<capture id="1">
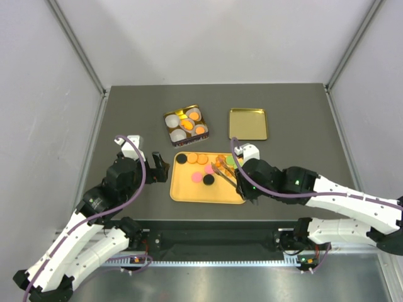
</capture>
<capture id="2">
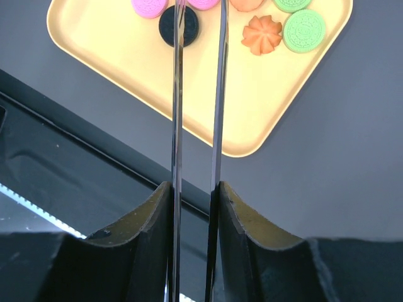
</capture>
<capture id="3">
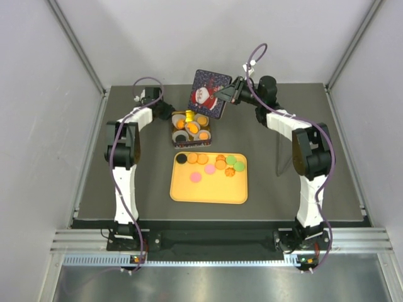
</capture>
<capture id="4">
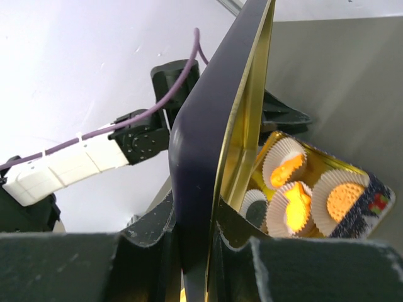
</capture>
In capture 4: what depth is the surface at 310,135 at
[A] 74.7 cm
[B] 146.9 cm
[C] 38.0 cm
C
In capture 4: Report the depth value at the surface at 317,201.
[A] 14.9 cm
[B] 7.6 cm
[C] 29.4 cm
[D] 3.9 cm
C
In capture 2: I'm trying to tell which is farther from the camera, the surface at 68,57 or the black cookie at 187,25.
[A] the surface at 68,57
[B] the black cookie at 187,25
A
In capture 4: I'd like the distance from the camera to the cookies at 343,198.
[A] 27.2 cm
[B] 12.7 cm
A
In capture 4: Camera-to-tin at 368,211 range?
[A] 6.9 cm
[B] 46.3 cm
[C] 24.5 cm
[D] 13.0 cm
C
